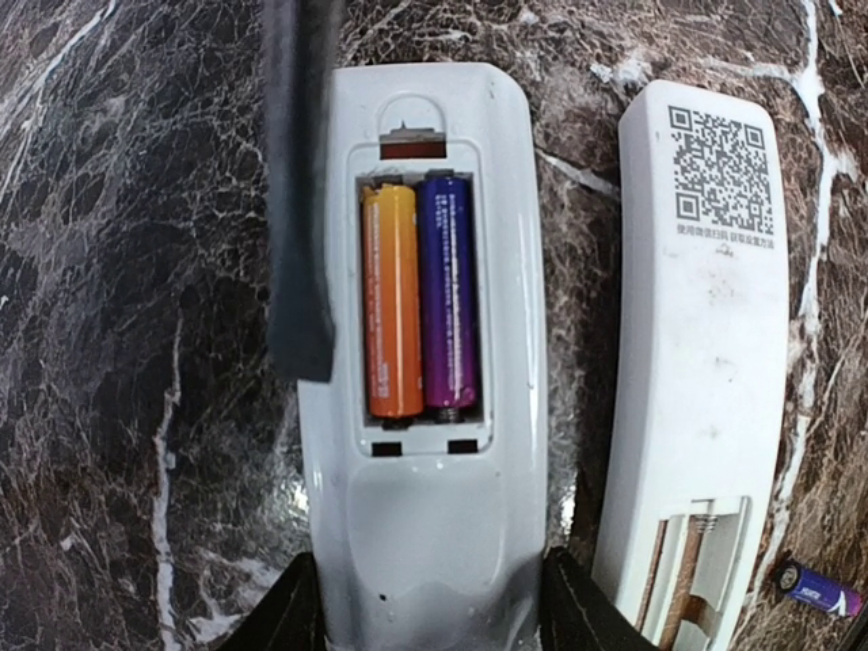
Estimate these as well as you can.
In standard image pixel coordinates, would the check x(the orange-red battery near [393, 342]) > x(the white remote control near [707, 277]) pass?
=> no
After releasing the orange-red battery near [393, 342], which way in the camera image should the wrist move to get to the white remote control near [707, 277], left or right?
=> right
